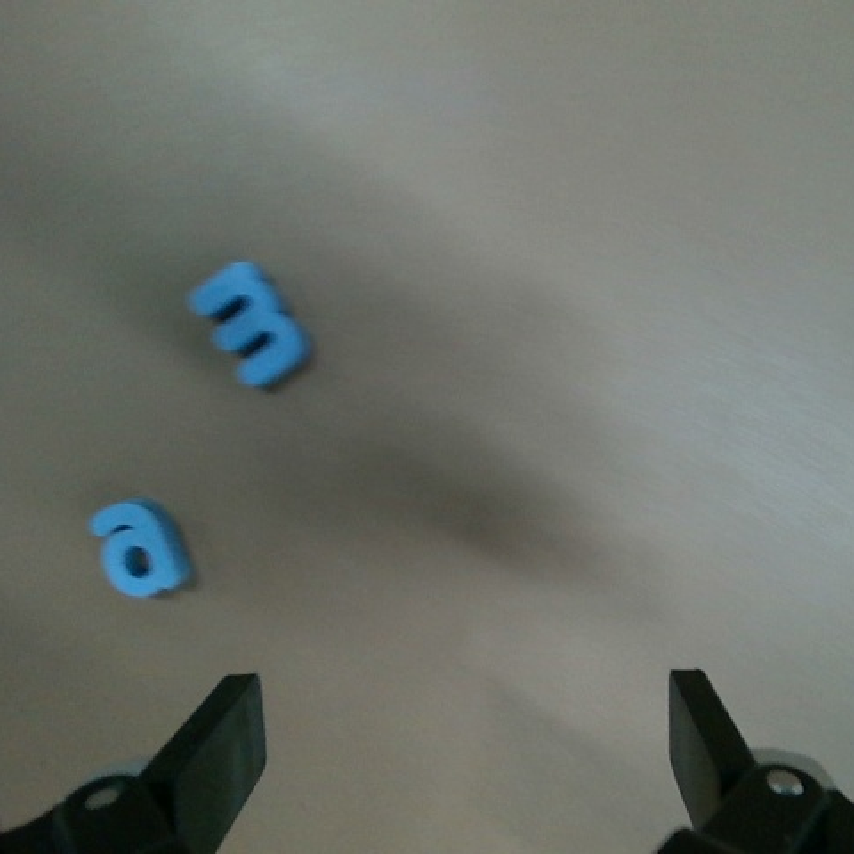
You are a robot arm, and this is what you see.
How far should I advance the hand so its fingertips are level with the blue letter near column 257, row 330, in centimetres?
Looks like 6.7 centimetres.
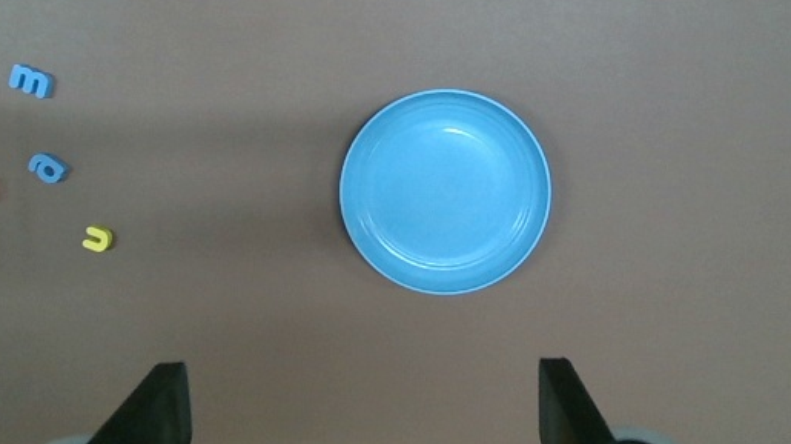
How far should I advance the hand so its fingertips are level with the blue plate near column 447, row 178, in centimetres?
Looks like 41.0 centimetres.
